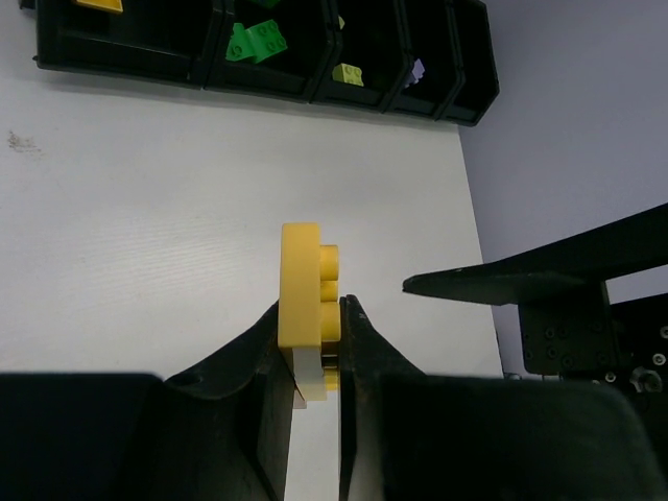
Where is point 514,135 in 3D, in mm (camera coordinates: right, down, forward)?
(306, -202, 673)

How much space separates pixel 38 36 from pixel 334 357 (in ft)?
0.954

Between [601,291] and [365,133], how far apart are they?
0.393m

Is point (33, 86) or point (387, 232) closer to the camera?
point (33, 86)

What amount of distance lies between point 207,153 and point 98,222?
115mm

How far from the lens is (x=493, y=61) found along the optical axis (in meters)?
0.629

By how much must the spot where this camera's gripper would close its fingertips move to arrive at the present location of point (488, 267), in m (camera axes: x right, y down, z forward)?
(0.078, -0.012, 0.036)

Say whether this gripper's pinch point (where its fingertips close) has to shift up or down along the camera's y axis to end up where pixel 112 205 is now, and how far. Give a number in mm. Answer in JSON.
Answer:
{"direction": "up", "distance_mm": 57}

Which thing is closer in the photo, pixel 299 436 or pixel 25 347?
pixel 25 347

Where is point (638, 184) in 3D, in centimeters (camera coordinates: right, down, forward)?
(43.8, -10.3, 57.3)

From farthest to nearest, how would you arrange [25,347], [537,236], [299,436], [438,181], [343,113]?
1. [537,236]
2. [438,181]
3. [343,113]
4. [299,436]
5. [25,347]

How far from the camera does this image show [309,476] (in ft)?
1.381

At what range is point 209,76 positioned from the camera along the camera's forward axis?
34.3 centimetres

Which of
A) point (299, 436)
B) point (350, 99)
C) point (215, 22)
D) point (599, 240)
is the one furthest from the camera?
point (350, 99)

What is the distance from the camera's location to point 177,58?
319mm

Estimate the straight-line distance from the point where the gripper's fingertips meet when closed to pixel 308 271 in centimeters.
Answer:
5.1

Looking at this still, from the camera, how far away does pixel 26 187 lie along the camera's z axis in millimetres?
281

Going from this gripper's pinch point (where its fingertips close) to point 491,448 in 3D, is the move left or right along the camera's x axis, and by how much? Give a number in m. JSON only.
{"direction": "right", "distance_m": 0.017}

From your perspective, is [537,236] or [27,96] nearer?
[27,96]

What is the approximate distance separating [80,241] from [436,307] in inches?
18.32

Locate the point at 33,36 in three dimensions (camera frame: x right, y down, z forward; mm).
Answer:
(-214, -160, 292)

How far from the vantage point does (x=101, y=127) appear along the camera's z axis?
0.317 m

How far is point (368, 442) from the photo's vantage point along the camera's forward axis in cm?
4.8

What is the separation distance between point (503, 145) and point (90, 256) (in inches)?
25.18

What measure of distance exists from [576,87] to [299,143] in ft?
1.459

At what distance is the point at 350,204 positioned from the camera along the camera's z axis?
19.62 inches

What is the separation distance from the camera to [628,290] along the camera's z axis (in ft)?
2.001
